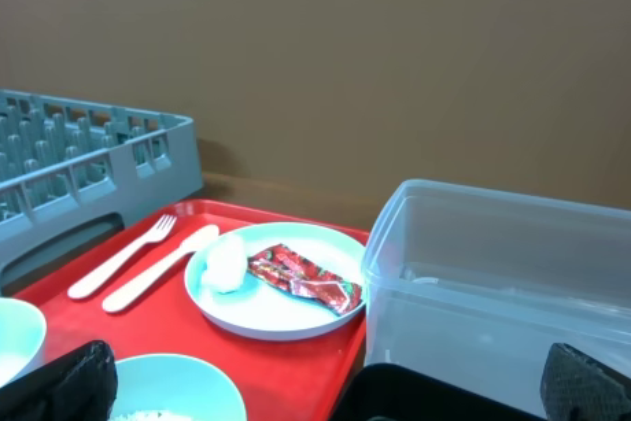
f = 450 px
Would shifting the gripper to the left, as the camera sees it, shrink its sideways misalignment with the red wrapper?
a. yes
b. no
Answer:
a
Which edge of the red wrapper, right or left as the camera sees it, should a person grab to hold it at the end farthest from the gripper?
a. right
b. left
Answer:
b
